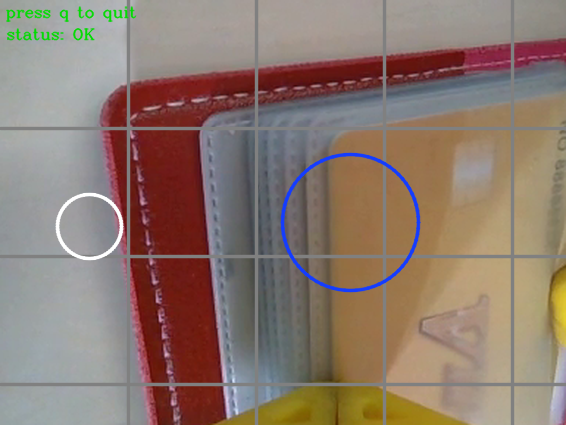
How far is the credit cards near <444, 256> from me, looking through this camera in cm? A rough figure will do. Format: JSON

{"value_cm": 10}

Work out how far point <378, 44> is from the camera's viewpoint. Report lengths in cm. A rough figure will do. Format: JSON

{"value_cm": 9}

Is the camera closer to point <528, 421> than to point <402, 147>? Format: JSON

{"value": false}

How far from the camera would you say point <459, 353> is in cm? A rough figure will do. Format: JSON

{"value_cm": 11}

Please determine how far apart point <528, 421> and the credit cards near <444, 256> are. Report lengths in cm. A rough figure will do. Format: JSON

{"value_cm": 6}

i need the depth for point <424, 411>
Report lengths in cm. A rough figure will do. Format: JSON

{"value_cm": 8}

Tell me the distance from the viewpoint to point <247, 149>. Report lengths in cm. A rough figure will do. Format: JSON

{"value_cm": 8}

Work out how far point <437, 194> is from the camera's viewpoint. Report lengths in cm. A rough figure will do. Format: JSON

{"value_cm": 9}

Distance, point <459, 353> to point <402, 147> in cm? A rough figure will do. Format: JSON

{"value_cm": 4}

